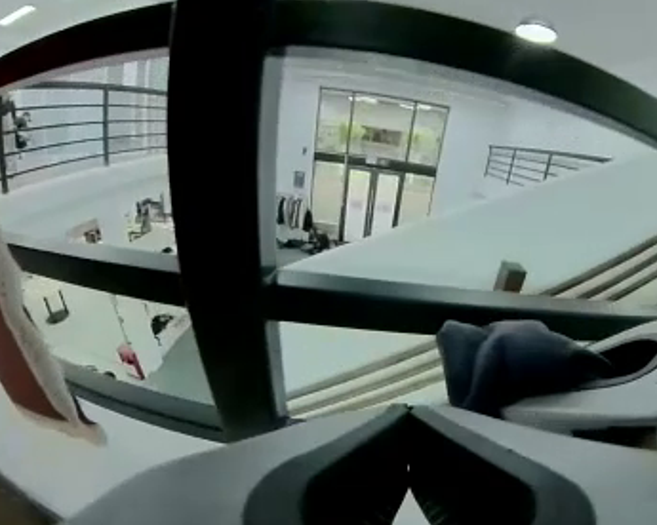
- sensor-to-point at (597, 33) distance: 2.1 m
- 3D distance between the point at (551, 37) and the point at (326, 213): 6.8 m
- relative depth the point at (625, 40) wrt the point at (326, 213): -6.6 m
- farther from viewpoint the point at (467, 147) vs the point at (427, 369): the point at (467, 147)
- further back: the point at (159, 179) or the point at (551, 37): the point at (159, 179)
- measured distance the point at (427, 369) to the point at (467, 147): 6.8 m
